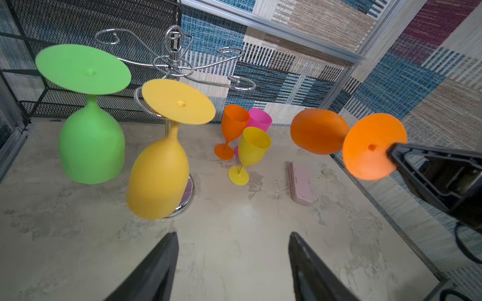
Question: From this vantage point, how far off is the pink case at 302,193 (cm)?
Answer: 56.7

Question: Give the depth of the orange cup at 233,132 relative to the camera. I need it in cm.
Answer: 52.4

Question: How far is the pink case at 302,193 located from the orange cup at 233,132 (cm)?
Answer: 30.3

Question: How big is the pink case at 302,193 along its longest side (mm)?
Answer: 159

